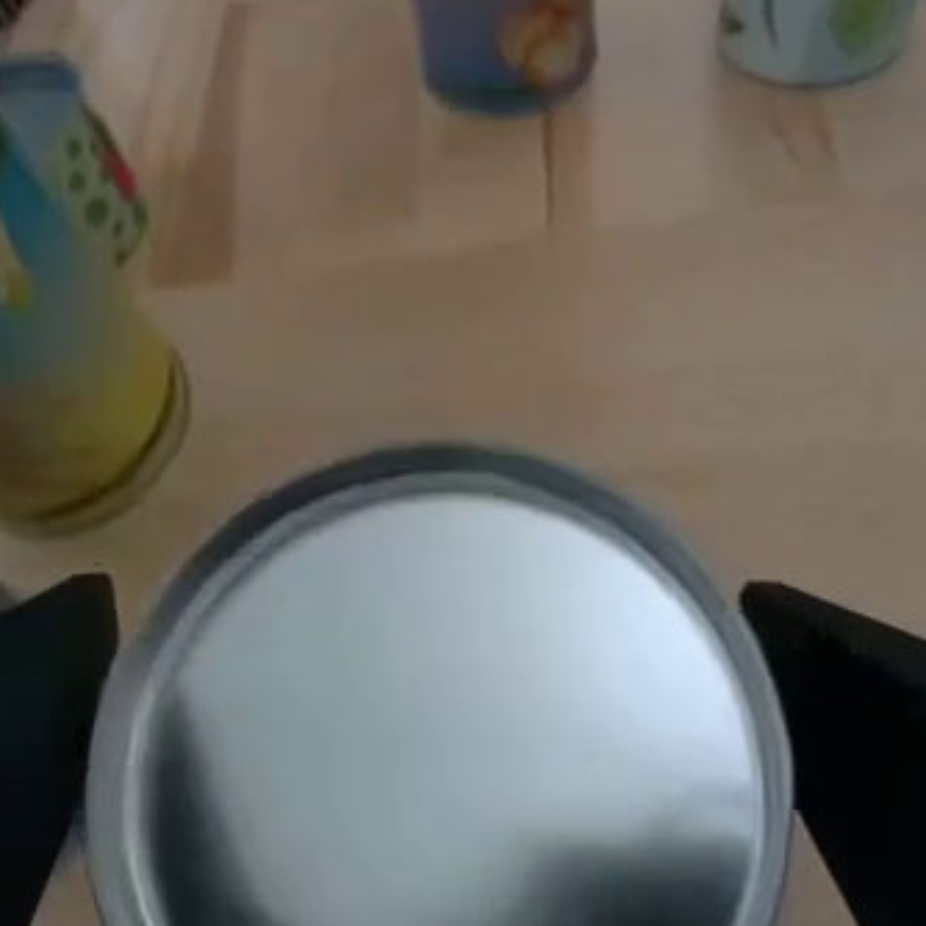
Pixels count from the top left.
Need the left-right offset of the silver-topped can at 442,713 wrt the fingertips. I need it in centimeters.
Around 0.2 centimetres to the left.
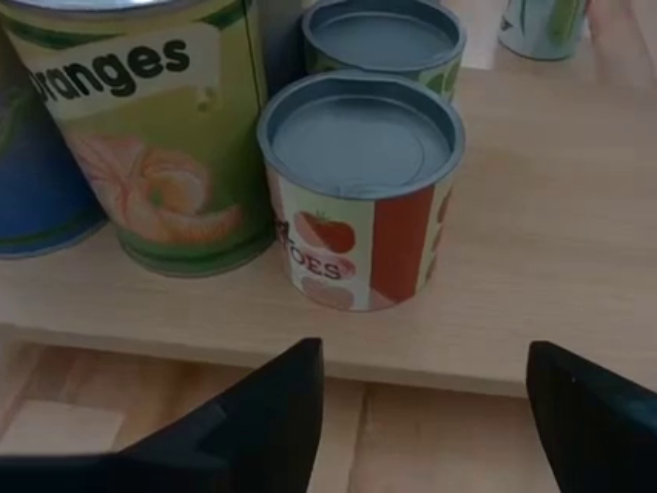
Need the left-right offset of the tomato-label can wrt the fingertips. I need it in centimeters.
Around 1.9 centimetres to the left.
